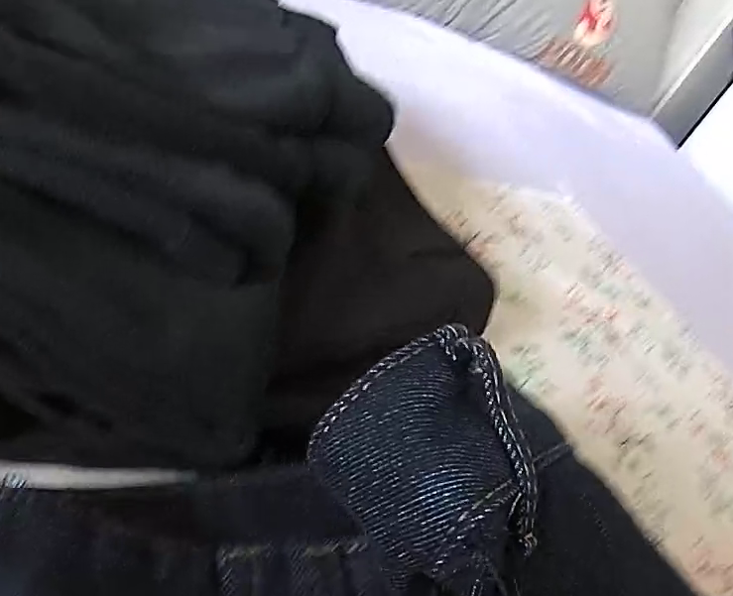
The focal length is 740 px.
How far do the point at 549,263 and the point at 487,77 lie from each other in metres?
0.446

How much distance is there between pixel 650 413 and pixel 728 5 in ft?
5.431

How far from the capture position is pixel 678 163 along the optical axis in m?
1.197

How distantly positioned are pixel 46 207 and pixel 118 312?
1.49 inches

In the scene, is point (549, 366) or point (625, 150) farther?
point (625, 150)

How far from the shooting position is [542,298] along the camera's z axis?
1.467 feet

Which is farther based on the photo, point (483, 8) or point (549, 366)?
point (483, 8)

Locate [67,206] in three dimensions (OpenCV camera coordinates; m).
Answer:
(-0.085, -0.028, 0.200)

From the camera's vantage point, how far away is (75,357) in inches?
7.13

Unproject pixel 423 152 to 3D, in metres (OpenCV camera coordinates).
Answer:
(0.040, -0.108, 0.540)

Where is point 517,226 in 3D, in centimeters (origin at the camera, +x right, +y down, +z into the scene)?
(10.6, -5.2, 52.1)

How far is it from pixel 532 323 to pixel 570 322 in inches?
1.81

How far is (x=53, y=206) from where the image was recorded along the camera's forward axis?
0.197 metres

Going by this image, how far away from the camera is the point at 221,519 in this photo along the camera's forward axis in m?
0.182

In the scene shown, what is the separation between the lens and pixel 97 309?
0.620 ft

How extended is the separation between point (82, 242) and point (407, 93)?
48.5cm

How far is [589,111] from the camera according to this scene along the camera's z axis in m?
1.072

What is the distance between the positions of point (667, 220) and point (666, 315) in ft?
0.954

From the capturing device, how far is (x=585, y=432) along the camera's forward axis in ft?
1.144

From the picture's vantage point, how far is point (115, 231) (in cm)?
20.7
